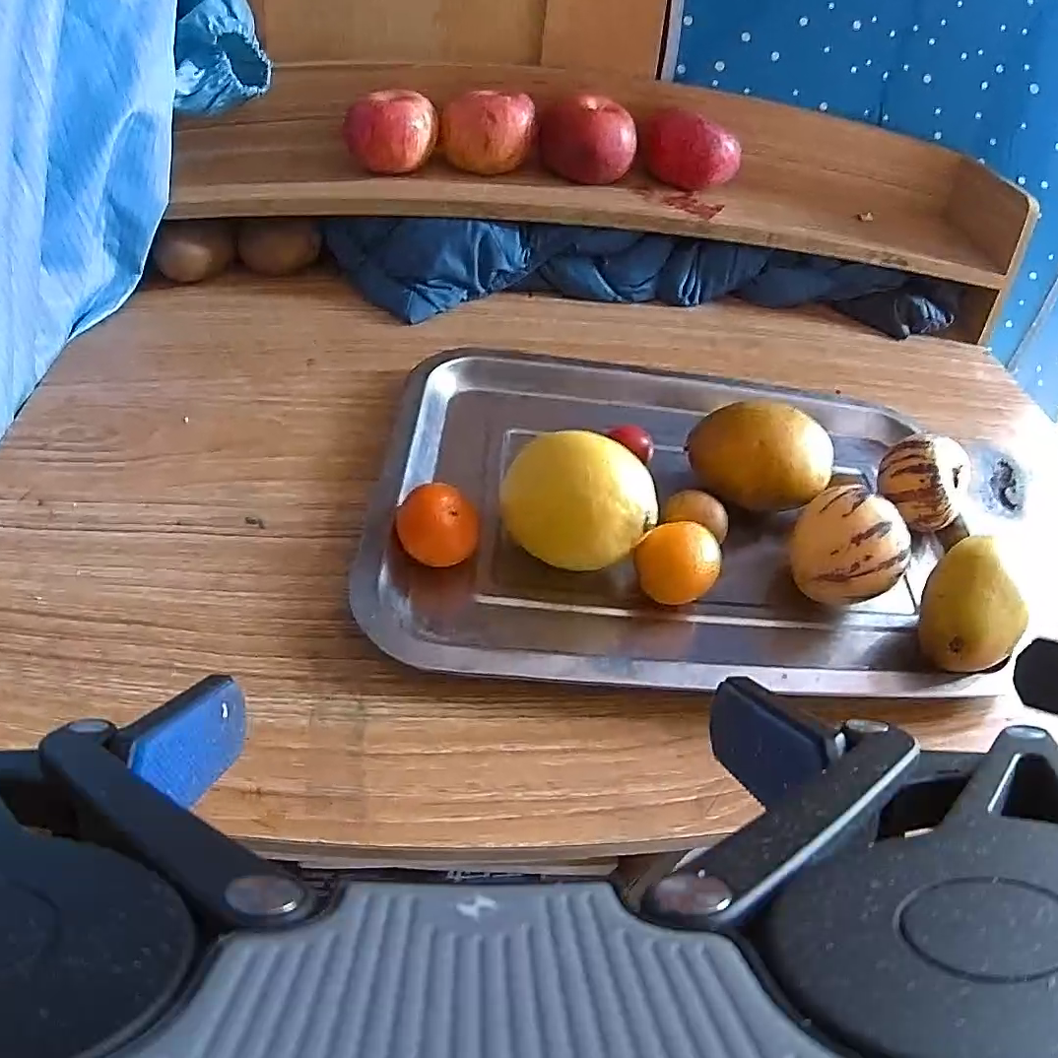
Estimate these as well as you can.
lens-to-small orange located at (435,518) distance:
11 inches.
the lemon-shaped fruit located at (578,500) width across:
2 inches.
